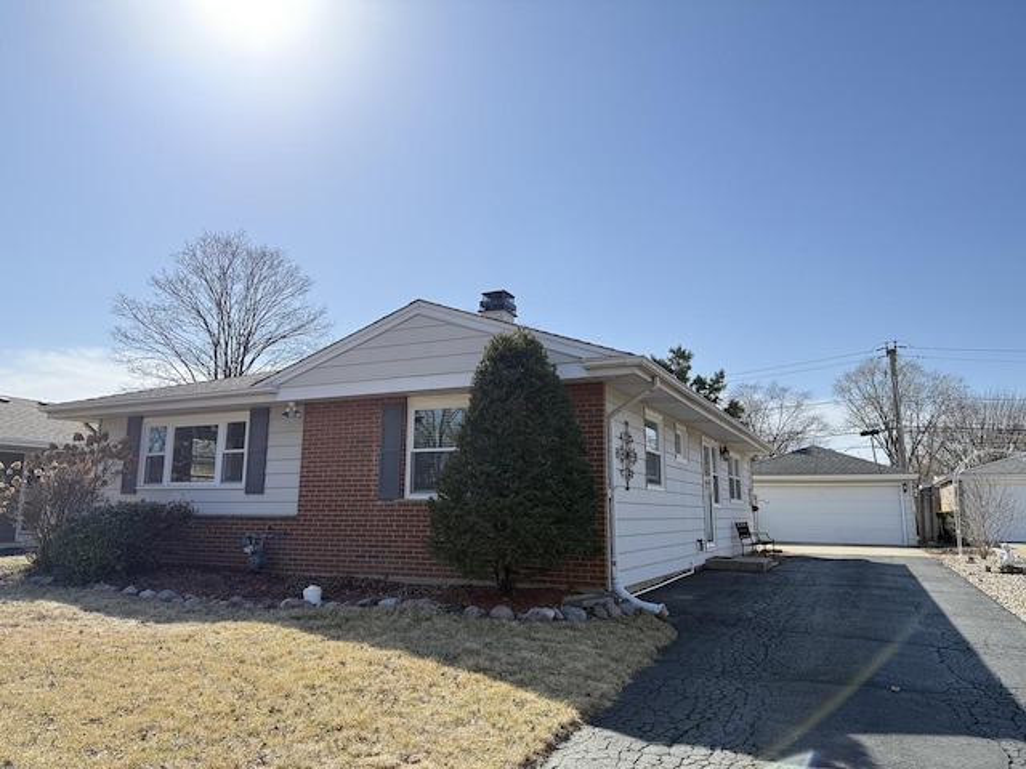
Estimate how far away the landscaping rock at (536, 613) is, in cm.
664.8
